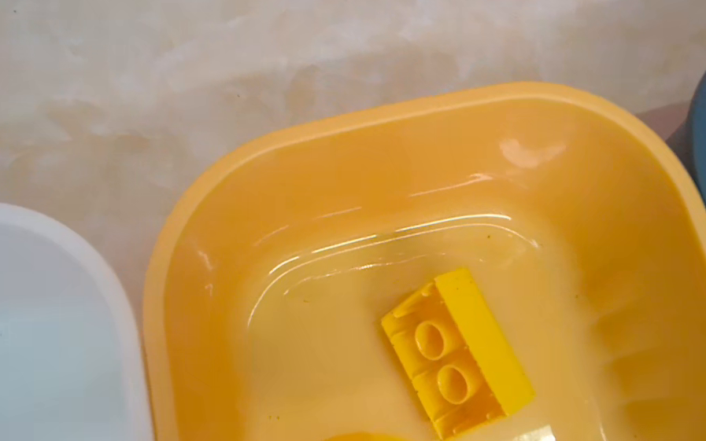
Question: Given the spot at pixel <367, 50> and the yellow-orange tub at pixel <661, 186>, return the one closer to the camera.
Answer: the yellow-orange tub at pixel <661, 186>

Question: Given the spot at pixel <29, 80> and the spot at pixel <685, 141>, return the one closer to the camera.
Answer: the spot at pixel <685, 141>

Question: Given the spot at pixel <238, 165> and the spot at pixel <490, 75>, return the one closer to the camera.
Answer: the spot at pixel <238, 165>

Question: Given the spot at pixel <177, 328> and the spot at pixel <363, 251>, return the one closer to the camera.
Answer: the spot at pixel <177, 328>

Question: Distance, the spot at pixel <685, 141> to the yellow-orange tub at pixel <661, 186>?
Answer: 1.8 centimeters

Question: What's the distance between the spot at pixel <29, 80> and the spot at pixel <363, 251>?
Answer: 16.3 centimeters

